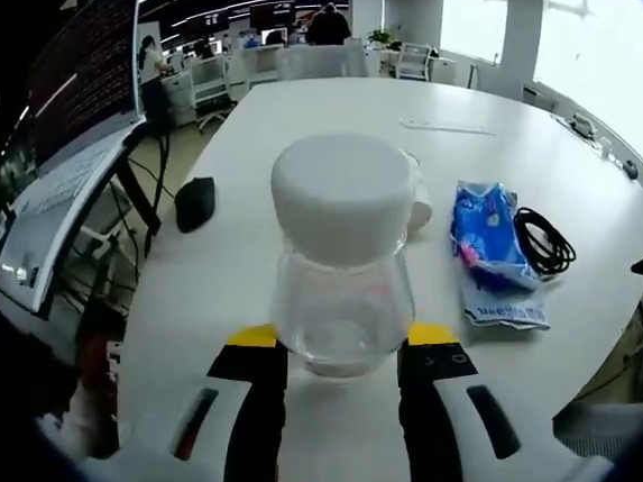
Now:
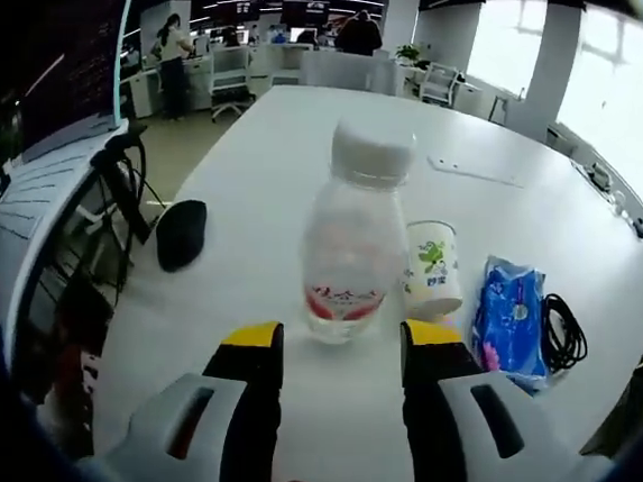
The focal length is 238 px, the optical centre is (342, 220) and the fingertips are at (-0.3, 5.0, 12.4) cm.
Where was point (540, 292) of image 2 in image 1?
[513, 208]
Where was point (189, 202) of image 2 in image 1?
[197, 180]
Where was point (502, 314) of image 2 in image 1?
[475, 223]
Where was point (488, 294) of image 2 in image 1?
[460, 210]
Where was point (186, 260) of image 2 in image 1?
[201, 221]
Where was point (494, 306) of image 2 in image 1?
[467, 218]
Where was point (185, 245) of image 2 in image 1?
[200, 207]
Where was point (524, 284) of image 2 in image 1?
[492, 198]
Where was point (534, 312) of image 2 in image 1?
[507, 219]
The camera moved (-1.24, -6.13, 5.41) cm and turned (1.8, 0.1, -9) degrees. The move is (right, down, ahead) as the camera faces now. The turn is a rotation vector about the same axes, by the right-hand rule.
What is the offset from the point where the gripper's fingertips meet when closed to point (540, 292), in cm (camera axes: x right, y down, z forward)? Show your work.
In image 1: (513, 208)
Lens distortion: too large to triangulate
Depth ≈ 18.5 cm
Right of the camera ≈ 21.9 cm
Down from the camera ≈ 7.9 cm
From the fingertips = (right, down, depth) - fingertips = (21.9, 7.9, 18.5) - (-0.3, 5.0, 12.4) = (22.2, 2.9, 6.1) cm
Between the fingers? no
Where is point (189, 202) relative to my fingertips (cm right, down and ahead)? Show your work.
In image 1: (197, 180)
Lens distortion: too large to triangulate
Depth ≈ 25.1 cm
Right of the camera ≈ -19.1 cm
Down from the camera ≈ -2.2 cm
From the fingertips = (right, down, depth) - fingertips = (-19.1, -2.2, 25.1) - (-0.3, 5.0, 12.4) = (-18.8, -7.2, 12.7) cm
Between the fingers? no
